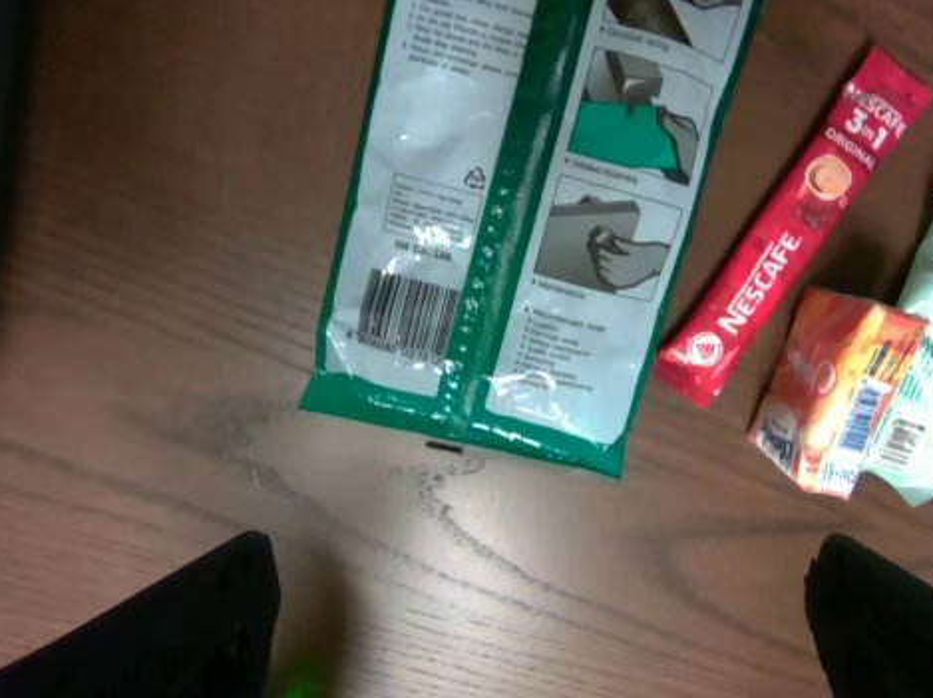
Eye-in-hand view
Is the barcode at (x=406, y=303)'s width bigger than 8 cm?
No.
